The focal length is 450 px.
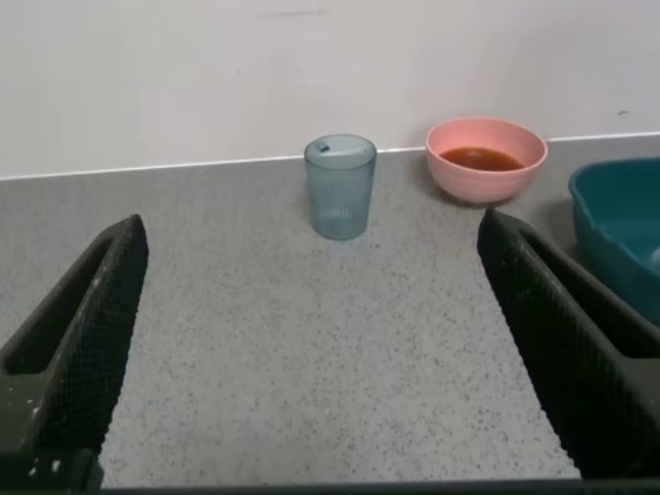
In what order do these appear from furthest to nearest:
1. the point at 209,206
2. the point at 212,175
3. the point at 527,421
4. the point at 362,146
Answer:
the point at 212,175 > the point at 209,206 > the point at 362,146 > the point at 527,421

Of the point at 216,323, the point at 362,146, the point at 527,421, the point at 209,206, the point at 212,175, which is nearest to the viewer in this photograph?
the point at 527,421

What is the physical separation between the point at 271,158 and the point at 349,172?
271mm

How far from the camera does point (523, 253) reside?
0.349 feet

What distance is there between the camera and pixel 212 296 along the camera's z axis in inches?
19.66

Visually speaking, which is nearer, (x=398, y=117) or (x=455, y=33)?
(x=455, y=33)

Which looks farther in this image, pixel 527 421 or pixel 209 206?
pixel 209 206

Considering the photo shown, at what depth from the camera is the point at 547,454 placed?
37.2 cm

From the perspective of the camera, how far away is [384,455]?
367 millimetres

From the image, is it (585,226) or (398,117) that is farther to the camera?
(398,117)

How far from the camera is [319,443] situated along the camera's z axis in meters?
0.373

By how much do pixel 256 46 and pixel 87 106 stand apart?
0.286 metres

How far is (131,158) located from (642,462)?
0.769 metres

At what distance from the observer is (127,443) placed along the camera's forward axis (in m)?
0.367

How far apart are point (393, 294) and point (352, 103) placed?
33.4cm

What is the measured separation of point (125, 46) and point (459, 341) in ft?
1.943

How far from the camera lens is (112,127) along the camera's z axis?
2.234 ft

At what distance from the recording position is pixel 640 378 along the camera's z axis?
7.7 cm

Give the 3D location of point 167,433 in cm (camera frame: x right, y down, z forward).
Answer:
(-14.3, 16.4, 37.6)

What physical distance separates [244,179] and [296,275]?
0.778ft

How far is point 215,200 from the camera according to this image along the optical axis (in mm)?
648

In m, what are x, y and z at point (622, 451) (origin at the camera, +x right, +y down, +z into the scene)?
(0.047, 0.033, 0.078)

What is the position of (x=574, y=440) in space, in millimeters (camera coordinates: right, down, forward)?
(46, 37, 90)
